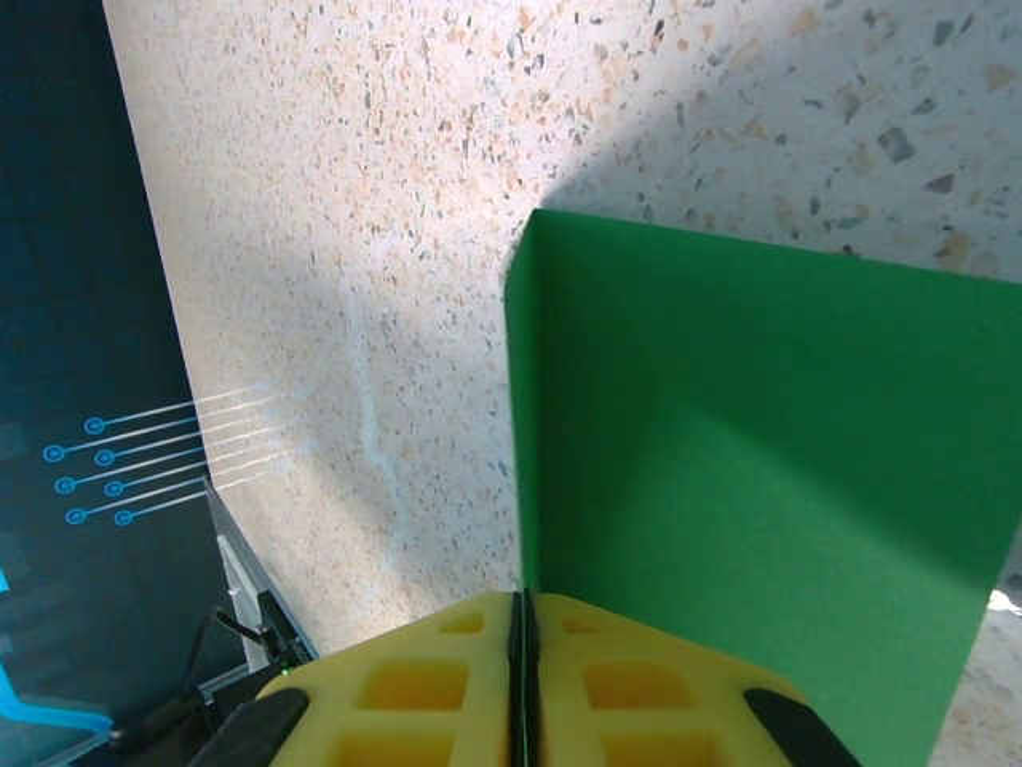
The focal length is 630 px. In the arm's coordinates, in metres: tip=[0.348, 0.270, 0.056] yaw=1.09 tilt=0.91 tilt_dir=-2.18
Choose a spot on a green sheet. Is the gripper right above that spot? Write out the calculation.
Green sheet: pixel (768, 435)
Going straight down, the gripper lands at: (707, 519)
Error right in the image ~ 0.010 m
Error up in the image ~ 0.022 m
Image right, in the arm's axes = (cos(yaw), sin(yaw)) = (cos(1.09), sin(1.09)) = (0.462, 0.887)
Image up, in the arm's axes = (-sin(yaw), cos(yaw)) = (-0.887, 0.462)
Move = error right * image right + error up * image up = 0.010 * (0.462, 0.887) + 0.022 * (-0.887, 0.462) = (-0.015, 0.019) m
New position = tip + move = (0.348, 0.270) + (-0.015, 0.019) = (0.333, 0.289) m
Length of the move = sqrt((-0.015)**2 + 0.019**2) = 0.024 m
Lined up (within 0.02 m)? 0.024 >= 0.02, so no
